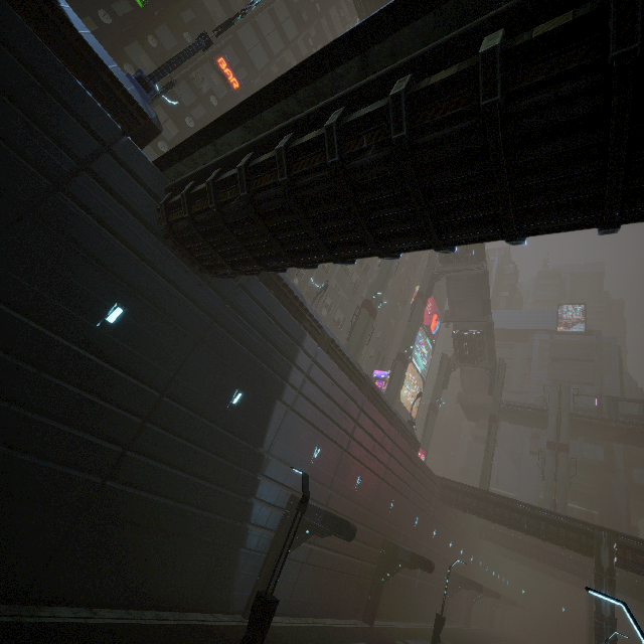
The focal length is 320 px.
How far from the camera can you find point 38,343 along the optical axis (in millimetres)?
8414

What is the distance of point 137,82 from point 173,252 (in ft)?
20.2

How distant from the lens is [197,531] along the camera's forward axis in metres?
12.0

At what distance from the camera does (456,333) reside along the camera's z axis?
142 ft

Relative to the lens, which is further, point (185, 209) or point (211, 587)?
point (211, 587)

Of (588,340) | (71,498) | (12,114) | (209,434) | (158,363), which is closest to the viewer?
(12,114)

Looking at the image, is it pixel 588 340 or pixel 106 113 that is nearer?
pixel 106 113

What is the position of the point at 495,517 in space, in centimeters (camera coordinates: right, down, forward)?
(1588, 1790, 2945)

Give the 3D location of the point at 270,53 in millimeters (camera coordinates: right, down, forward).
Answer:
(-4416, -22850, 27438)

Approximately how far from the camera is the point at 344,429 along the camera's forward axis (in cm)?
1942

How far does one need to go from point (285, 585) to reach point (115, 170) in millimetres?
19176

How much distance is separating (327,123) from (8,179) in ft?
26.5

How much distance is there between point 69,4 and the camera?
55.0 ft

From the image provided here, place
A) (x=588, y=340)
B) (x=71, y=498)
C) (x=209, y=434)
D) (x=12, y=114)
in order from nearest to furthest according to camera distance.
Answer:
(x=12, y=114) < (x=71, y=498) < (x=209, y=434) < (x=588, y=340)

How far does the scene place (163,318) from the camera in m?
11.1

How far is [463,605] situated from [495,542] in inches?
344

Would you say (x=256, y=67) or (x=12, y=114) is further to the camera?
(x=256, y=67)

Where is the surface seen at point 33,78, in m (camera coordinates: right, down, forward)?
(-7.44, -6.27, 8.30)

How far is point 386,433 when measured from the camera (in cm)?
2367

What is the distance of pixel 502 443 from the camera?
57.1m

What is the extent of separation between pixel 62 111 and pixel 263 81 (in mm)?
25602

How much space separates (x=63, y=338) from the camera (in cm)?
916

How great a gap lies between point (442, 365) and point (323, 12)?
4528 cm
